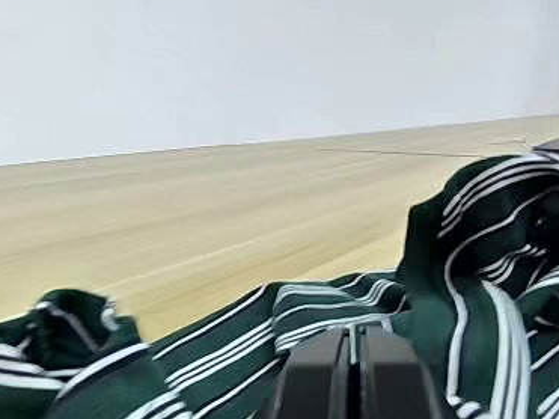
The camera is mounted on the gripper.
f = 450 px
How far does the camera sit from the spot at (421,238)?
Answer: Close to 8.3 in.
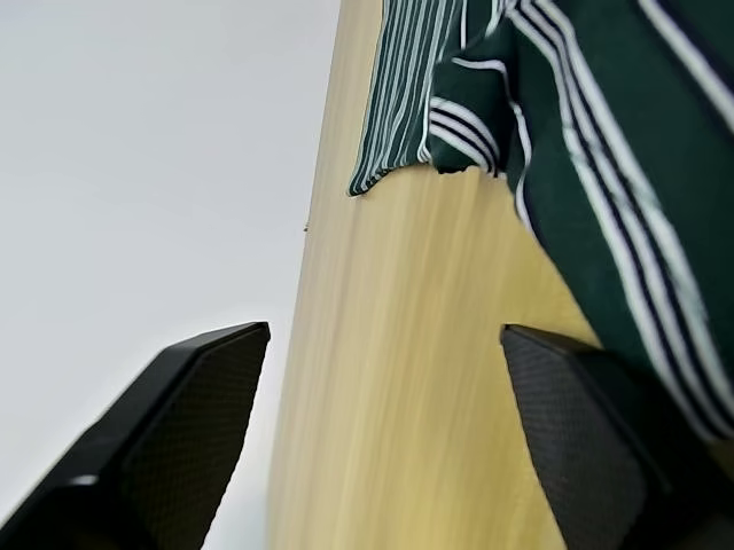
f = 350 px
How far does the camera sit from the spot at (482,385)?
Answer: Close to 5.3 in.
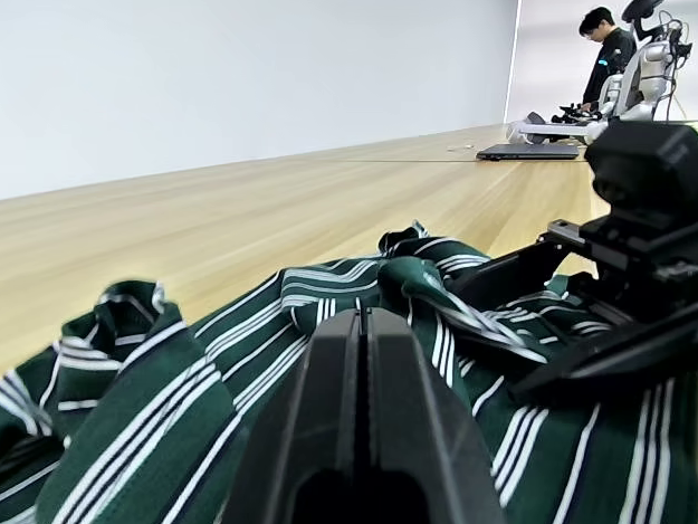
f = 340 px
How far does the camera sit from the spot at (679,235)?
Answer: Close to 5.6 in.
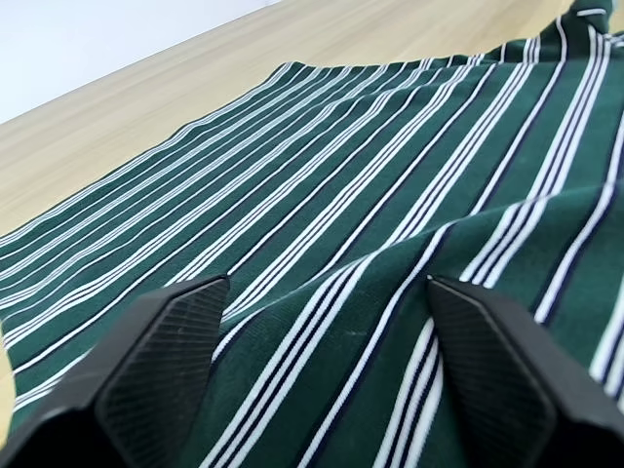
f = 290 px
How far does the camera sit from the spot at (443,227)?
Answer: Close to 4.0 in.
